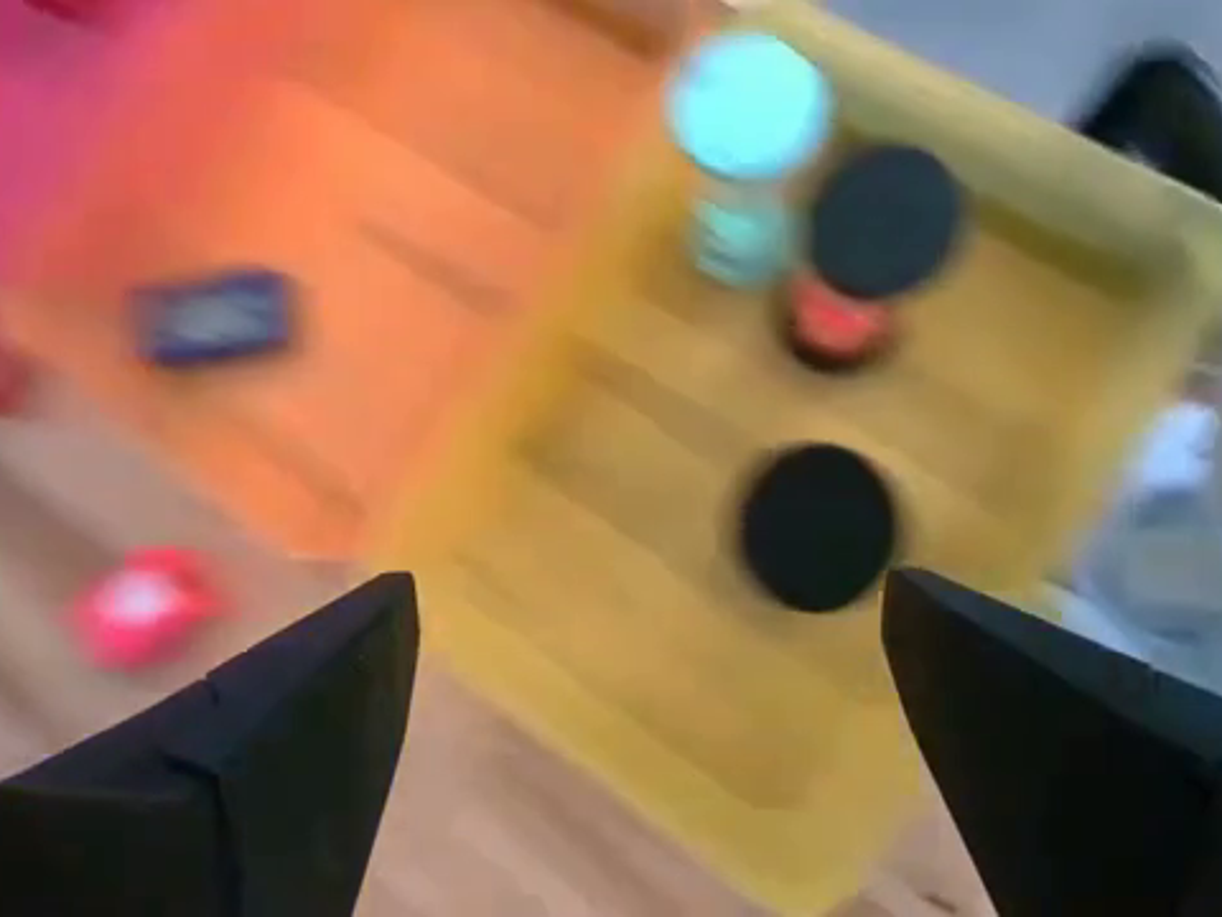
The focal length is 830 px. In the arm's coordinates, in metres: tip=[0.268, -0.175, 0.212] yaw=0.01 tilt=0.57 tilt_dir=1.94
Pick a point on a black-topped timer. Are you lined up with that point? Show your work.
Black-topped timer: pixel (818, 526)
Where the gripper would land: (742, 599)
Offset right in the image ≈ 0.025 m
Offset up in the image ≈ 0.020 m
Image right, in the arm's axes = (cos(yaw), sin(yaw)) = (cos(0.01), sin(0.01)) = (1.000, 0.010)
Image up, in the arm's axes = (-sin(yaw), cos(yaw)) = (-0.010, 1.000)
Move = offset right × image right + offset up × image up = 0.025 × (1.000, 0.010) + 0.020 × (-0.010, 1.000) = (0.025, 0.020) m
New position = tip + move = (0.268, -0.175) + (0.025, 0.020) = (0.293, -0.155) m
Distance to move = √(0.025² + 0.020²) = 0.032 m
Lined up (within 0.02 m)? 0.032 ≥ 0.02, so no
